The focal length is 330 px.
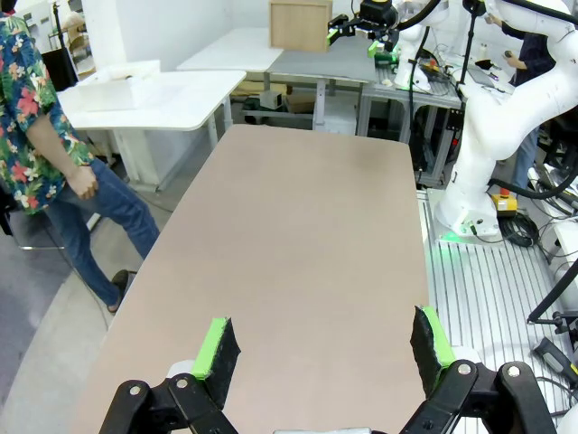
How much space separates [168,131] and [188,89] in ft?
3.35

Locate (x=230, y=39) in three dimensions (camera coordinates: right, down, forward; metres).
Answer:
(-0.504, -1.547, 2.456)

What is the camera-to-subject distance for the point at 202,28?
243.5cm

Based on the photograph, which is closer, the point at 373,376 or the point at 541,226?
the point at 373,376

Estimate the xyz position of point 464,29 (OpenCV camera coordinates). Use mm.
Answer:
(1565, -1730, 2294)

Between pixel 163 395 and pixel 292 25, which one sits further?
pixel 292 25

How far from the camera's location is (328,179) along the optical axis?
0.87 metres

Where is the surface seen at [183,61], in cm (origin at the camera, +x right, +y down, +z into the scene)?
(-83.4, -126.2, 227.0)

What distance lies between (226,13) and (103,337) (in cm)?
304.9

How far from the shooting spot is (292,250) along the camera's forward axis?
2.293 feet

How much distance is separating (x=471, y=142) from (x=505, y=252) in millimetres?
372

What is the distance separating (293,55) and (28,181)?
180.1 cm

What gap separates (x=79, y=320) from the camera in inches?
59.93

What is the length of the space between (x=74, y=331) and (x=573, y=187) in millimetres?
2438

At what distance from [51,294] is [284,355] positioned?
1845 millimetres

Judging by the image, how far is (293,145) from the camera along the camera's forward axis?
997mm

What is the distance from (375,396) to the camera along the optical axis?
1.548ft

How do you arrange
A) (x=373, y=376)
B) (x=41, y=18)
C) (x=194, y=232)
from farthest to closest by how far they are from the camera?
(x=41, y=18)
(x=194, y=232)
(x=373, y=376)

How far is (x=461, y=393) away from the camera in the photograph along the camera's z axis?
7.5 centimetres

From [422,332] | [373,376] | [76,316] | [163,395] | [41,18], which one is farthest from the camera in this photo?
[41,18]

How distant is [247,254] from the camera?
68.9 cm

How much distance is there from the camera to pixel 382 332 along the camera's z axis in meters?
0.56

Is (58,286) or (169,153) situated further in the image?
(169,153)
